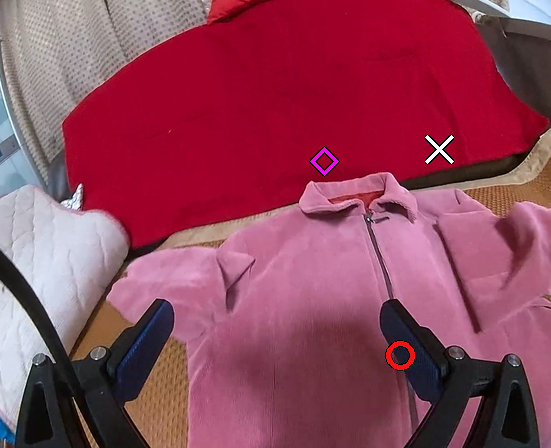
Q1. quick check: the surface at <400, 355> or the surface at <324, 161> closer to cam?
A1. The surface at <400, 355>.

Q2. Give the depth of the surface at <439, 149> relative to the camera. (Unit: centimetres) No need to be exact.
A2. 43 cm.

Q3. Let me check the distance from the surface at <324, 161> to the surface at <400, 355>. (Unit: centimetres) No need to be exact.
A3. 45 cm.

